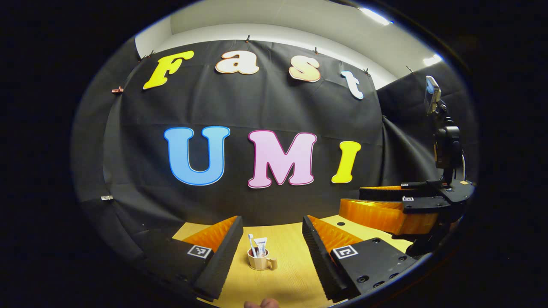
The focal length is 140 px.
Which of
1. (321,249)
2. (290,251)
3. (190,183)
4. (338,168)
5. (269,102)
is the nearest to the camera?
(321,249)

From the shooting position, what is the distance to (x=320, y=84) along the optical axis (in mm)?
702

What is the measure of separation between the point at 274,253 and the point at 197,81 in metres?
1.058

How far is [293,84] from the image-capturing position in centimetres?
67.9

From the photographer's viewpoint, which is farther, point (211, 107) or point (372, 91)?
point (372, 91)

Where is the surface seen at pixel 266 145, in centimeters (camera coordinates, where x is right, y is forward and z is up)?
(-3.4, 66.8, 6.8)

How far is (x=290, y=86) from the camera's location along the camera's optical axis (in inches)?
26.73

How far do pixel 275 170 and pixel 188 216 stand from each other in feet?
2.031

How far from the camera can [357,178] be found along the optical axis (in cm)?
81.9

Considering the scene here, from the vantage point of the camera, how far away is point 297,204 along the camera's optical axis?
75.1 centimetres

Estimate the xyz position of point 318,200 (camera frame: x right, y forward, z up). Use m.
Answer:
(0.281, 0.779, -0.298)

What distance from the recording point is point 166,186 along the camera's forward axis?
0.554 m

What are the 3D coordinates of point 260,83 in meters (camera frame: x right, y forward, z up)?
(-0.069, 0.639, 0.460)

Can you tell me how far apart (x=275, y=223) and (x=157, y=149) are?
82.6 centimetres

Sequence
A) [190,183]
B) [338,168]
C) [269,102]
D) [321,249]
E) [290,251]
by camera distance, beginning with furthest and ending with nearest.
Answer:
[338,168] > [269,102] > [190,183] > [290,251] > [321,249]

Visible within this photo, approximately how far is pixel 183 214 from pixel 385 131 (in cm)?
154.2

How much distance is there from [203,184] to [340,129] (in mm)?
838

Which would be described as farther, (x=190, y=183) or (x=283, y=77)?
(x=283, y=77)

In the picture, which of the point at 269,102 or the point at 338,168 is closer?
the point at 269,102

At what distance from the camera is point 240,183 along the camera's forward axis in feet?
2.177

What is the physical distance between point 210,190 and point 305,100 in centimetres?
75.3

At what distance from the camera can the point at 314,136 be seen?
28.67 inches

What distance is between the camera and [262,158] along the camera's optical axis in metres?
0.670
